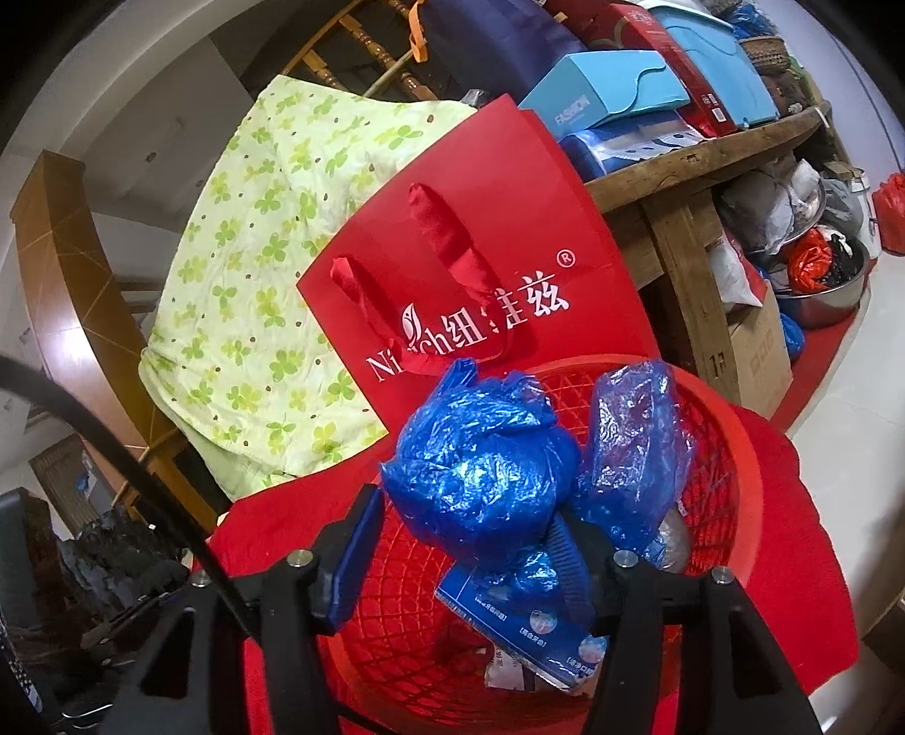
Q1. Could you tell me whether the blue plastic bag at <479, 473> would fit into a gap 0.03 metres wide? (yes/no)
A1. No.

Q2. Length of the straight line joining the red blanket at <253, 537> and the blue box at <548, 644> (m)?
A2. 0.835

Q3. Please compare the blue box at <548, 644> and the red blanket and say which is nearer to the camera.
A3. blue box

